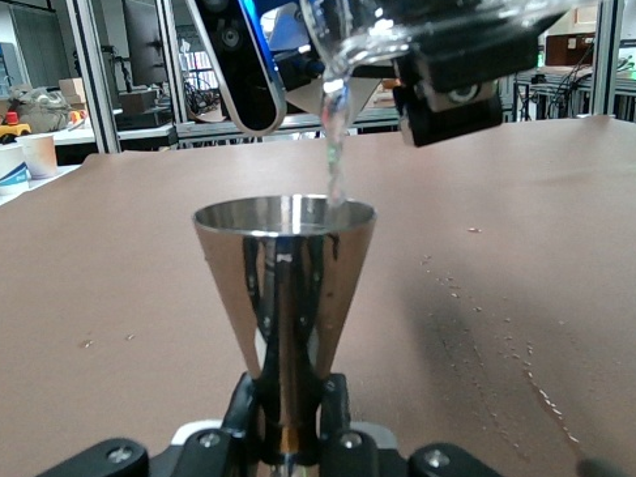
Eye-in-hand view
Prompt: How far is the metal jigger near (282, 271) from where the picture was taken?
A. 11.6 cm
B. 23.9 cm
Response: A. 11.6 cm

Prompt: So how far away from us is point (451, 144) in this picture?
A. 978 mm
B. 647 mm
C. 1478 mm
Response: A. 978 mm

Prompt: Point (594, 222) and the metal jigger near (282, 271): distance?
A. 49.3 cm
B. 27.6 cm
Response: A. 49.3 cm

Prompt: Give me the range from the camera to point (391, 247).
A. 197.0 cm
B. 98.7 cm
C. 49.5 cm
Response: C. 49.5 cm

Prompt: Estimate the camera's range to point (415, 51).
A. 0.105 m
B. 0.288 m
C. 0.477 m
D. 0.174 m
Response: D. 0.174 m

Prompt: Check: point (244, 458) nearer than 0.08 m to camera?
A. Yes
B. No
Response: B. No

